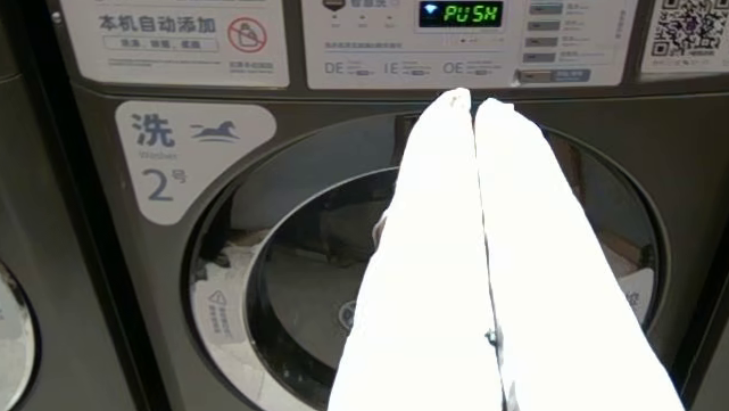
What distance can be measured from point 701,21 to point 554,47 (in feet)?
0.420

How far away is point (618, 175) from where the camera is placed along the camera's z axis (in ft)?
2.382

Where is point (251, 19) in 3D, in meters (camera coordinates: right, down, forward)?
(-0.092, -0.153, 0.613)

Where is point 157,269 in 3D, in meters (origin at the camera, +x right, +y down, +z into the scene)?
(-0.220, 0.067, 0.817)

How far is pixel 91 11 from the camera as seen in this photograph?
620 mm

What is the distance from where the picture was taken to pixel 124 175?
0.734m

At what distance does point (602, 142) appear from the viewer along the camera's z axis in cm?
69.6

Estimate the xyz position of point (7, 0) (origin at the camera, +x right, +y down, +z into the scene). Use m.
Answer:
(-0.312, -0.180, 0.662)

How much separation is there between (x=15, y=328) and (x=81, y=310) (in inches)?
2.88

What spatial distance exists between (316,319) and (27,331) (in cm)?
33.4

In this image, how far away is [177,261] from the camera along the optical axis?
31.72 inches

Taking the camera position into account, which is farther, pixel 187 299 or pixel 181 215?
pixel 187 299

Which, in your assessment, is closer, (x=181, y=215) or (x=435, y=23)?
(x=435, y=23)

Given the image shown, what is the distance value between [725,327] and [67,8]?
79.7 centimetres

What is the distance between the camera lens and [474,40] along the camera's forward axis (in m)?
0.618

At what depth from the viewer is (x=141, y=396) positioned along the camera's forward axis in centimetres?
104.0

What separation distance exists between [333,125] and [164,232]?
22.5cm

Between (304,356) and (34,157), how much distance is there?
383mm

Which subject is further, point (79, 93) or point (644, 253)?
point (644, 253)

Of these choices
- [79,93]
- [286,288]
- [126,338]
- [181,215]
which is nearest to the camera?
[79,93]

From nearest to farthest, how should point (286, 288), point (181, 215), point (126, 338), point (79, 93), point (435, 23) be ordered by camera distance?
point (435, 23) < point (79, 93) < point (181, 215) < point (286, 288) < point (126, 338)

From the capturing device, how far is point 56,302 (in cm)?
87.4

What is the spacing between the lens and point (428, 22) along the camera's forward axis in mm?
607
